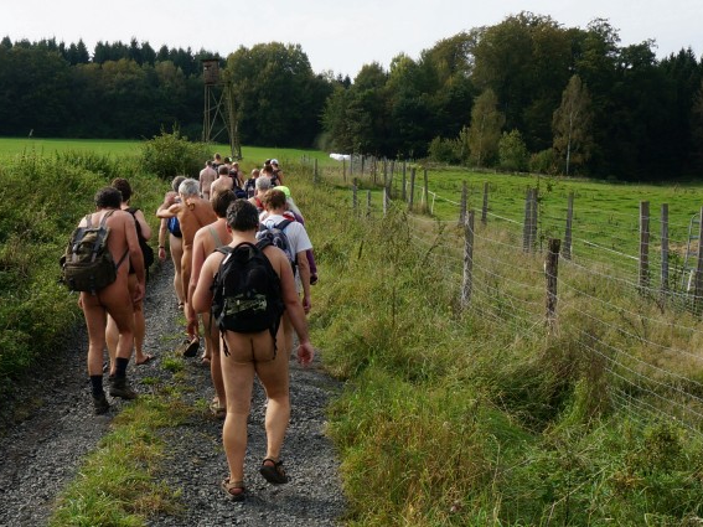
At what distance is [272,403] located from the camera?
15.6ft

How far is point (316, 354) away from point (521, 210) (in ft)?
65.9

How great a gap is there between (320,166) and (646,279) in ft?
119

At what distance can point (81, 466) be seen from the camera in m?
5.11

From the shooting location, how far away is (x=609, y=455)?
4248mm

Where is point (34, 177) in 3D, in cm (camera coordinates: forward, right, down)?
(1565, -683, -184)

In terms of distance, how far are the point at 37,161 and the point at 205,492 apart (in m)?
14.5

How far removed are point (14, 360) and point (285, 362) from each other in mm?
3738

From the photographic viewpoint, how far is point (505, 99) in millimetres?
78039

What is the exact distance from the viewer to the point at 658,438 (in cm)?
400

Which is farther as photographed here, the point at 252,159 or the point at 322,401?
the point at 252,159

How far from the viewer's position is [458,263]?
10.5m

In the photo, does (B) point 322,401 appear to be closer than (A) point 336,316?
Yes

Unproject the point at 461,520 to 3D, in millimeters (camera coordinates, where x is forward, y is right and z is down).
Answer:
(3892, 610, 1416)

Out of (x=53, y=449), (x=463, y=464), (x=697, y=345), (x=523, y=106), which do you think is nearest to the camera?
(x=463, y=464)

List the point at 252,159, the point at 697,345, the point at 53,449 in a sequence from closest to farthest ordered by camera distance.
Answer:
the point at 53,449, the point at 697,345, the point at 252,159

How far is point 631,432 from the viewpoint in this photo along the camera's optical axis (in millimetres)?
4664

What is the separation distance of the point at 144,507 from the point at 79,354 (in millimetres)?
4267

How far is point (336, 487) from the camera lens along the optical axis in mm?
4826

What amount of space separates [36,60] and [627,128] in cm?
6420

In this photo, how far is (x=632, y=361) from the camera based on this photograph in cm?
655

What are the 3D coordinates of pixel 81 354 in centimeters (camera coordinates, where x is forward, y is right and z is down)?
(830, -309, 104)

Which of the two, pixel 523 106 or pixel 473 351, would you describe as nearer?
pixel 473 351
